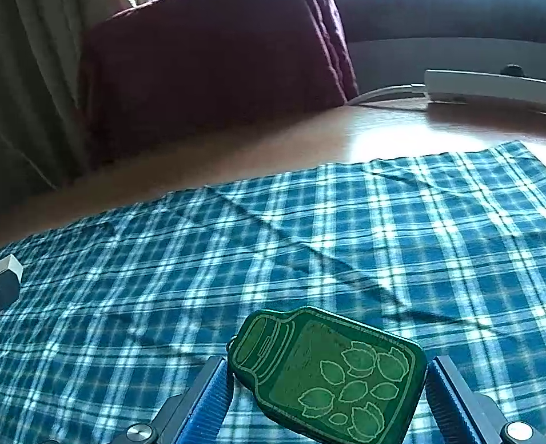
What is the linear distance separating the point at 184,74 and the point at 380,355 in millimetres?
495

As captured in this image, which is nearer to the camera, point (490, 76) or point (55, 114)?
point (490, 76)

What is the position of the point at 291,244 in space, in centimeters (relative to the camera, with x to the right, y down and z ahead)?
(1.2, 1.4, 22.5)

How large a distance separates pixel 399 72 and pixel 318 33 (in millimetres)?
248

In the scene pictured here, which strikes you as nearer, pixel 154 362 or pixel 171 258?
pixel 154 362

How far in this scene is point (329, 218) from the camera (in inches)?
9.40

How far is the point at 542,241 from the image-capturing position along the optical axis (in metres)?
0.16

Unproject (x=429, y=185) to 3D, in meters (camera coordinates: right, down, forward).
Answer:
(0.114, -0.029, 0.240)

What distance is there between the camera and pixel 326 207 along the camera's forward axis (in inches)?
9.88

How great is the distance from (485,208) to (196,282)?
19.5cm

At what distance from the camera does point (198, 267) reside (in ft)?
0.76

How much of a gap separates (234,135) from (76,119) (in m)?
0.44

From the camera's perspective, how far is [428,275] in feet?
0.56

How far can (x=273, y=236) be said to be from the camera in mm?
240

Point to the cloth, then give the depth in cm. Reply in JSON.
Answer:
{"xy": [387, 238], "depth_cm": 20.3}

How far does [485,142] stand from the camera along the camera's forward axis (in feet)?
0.92

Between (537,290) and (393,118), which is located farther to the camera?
(393,118)

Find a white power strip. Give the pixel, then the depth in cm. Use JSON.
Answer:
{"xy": [501, 92], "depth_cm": 31.6}

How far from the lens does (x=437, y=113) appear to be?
35.8 centimetres
